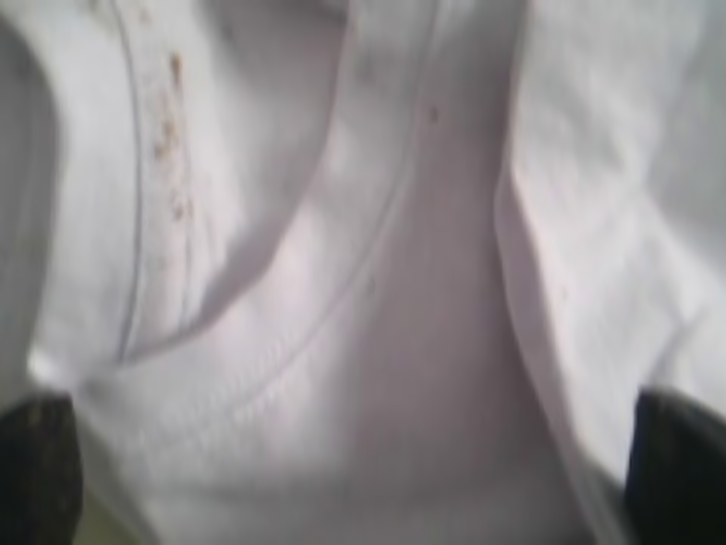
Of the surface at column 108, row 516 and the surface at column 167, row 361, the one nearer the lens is the surface at column 167, row 361.
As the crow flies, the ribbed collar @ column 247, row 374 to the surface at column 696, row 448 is 6.5 centimetres.
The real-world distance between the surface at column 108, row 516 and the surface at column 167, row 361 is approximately 5.1 centimetres.
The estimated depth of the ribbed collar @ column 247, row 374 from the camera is 11.7 centimetres.
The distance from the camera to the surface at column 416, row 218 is 13.5 centimetres.
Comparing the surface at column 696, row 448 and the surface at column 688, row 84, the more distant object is the surface at column 688, row 84.
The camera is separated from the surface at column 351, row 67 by 13.1 centimetres.
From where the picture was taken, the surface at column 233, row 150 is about 12.8 centimetres away.
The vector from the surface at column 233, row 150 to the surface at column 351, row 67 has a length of 2.6 centimetres.
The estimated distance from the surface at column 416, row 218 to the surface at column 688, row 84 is 5.8 centimetres.
